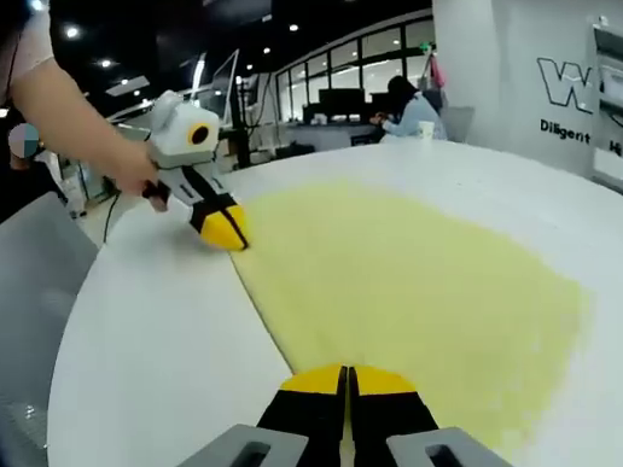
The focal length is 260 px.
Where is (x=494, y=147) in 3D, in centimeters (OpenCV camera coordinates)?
(169.2, -85.6, 187.2)

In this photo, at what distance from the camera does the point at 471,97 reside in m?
1.827

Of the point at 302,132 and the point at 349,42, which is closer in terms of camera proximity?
the point at 302,132

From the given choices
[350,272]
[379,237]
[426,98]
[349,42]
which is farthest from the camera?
[349,42]

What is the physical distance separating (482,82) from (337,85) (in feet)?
11.327

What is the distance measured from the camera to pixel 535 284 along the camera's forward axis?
0.141m

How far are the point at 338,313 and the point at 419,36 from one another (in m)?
4.044

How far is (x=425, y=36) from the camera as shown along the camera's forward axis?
252.0 cm

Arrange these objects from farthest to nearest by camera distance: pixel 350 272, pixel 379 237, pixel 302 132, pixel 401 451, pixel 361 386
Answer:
pixel 302 132 > pixel 379 237 > pixel 350 272 > pixel 361 386 > pixel 401 451

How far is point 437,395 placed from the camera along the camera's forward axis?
93mm

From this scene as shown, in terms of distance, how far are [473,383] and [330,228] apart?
20.5 centimetres

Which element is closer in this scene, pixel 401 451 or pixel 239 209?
pixel 401 451

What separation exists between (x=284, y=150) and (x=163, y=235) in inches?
104.17

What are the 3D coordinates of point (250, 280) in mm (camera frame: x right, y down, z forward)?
(-51, 38, 205)

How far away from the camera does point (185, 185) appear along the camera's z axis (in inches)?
9.97

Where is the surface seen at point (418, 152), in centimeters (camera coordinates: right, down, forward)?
(29.5, -23.4, 65.3)

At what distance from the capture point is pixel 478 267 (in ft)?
0.572

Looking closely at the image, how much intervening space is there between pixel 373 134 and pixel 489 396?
2.324m

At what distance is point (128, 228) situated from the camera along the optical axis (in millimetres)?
397

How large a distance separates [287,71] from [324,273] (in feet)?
22.993

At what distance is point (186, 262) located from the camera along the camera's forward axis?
0.248m

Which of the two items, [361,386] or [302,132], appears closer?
[361,386]

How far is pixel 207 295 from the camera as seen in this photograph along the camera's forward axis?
0.638ft
